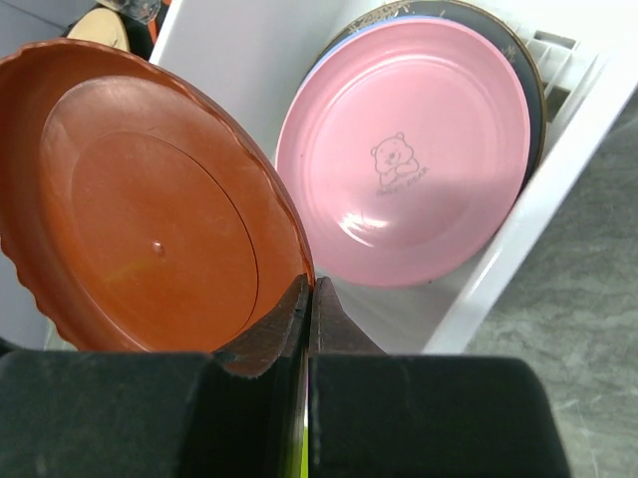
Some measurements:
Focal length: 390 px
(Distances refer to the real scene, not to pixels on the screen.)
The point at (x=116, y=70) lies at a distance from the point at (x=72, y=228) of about 0.09 m.
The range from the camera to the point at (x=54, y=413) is 0.03 m.
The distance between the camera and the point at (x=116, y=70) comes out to 0.14 m.
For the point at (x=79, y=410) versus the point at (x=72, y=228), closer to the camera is the point at (x=79, y=410).
